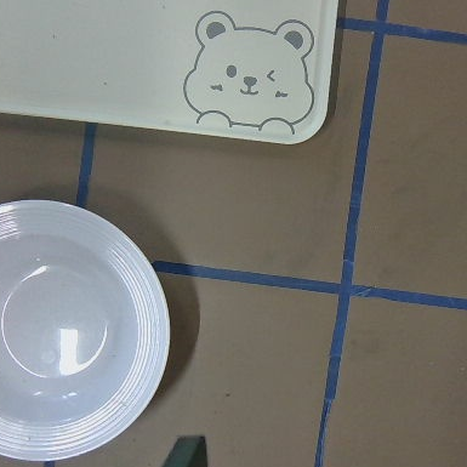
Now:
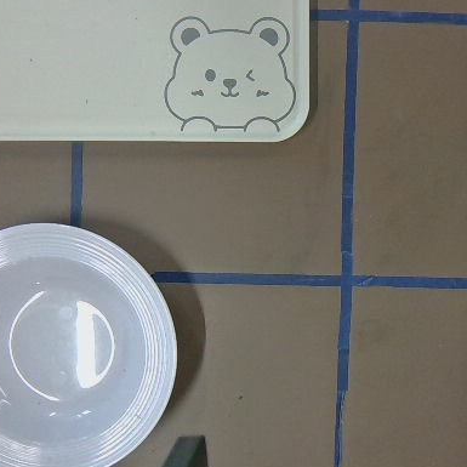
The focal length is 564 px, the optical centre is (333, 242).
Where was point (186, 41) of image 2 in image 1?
[211, 35]
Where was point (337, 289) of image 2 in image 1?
[335, 296]
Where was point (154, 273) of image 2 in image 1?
[155, 262]
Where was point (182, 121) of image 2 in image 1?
[198, 114]
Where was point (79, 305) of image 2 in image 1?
[76, 286]
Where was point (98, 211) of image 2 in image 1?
[105, 194]
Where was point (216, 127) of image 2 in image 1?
[231, 124]
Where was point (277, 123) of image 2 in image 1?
[292, 125]
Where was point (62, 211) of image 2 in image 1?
[68, 191]
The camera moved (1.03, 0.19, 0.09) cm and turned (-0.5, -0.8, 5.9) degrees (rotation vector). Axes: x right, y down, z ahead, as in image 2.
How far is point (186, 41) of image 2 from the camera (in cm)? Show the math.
Match in image 1: (211, 35)
Lens distortion: small
With the camera's turn undone = (211, 35) rotated by (0.5, 0.8, -5.9) degrees = (198, 43)
Shift in x = 198 − 186 = 12 px
Pixels from centre = 198 − 333 = -135 px
Depth = (focal length × move right − pixels from centre × move ahead) ÷ shift = (564 × 1.03 − (-135) × 0.09) ÷ 12 = (580.92 − (-12.15)) ÷ 12 = 593.07 ÷ 12 = 49.4 cm
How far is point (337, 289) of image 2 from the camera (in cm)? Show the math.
Match in image 1: (335, 296)
Lens distortion: small
With the camera's turn undone = (335, 296) rotated by (0.5, 0.8, -5.9) degrees = (348, 290)
Shift in x = 348 − 337 = 11 px
Pixels from centre = 348 − 333 = 15 px
Depth = (focal length × move right − pixels from centre × move ahead) ÷ shift = (564 × 1.03 − 15 × 0.09) ÷ 11 = (580.92 − 1.35) ÷ 11 = 579.57 ÷ 11 = 52.7 cm
